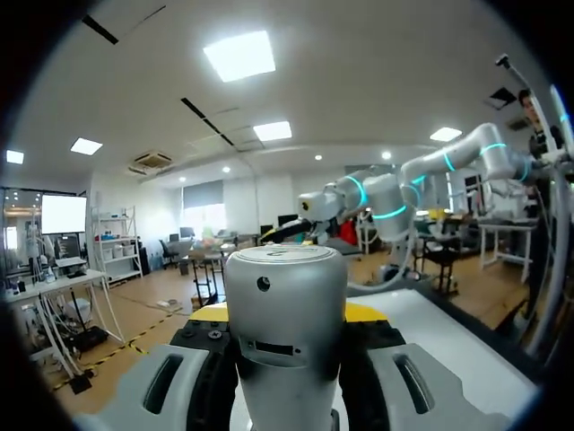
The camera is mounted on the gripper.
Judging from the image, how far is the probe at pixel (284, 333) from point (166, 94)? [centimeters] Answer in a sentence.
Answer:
Between the probe at pixel (284, 333) and point (166, 94), the distance is 255 cm.
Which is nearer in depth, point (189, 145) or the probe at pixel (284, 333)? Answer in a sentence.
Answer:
Of the probe at pixel (284, 333) and point (189, 145), the one nearer the lens is the probe at pixel (284, 333).
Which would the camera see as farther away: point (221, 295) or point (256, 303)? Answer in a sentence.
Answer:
Given point (221, 295) and point (256, 303), the farther one from the lens is point (221, 295).
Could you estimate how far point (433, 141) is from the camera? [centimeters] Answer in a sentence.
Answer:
Along the camera's viewing axis, point (433, 141) is 333 cm out.
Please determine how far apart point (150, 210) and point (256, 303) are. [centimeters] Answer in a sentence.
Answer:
Point (150, 210) and point (256, 303) are 560 cm apart.
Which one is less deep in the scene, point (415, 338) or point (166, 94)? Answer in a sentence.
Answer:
Depth-wise, of point (415, 338) and point (166, 94), the nearer is point (415, 338).
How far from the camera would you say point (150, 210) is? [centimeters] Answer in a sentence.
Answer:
Relative to the camera, point (150, 210) sits at a depth of 414 cm.
